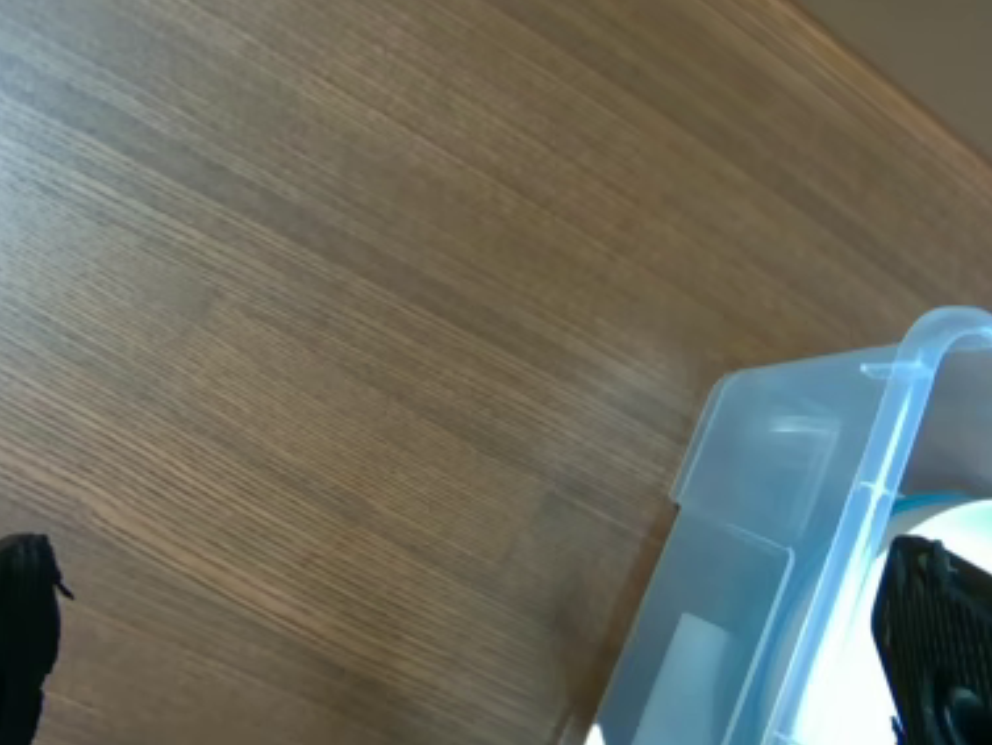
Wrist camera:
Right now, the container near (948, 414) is 333 millimetres from the gripper tips.
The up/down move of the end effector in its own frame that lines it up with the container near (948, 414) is 139 millimetres down.
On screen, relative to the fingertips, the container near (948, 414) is higher.
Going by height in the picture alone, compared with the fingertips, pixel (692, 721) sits lower.
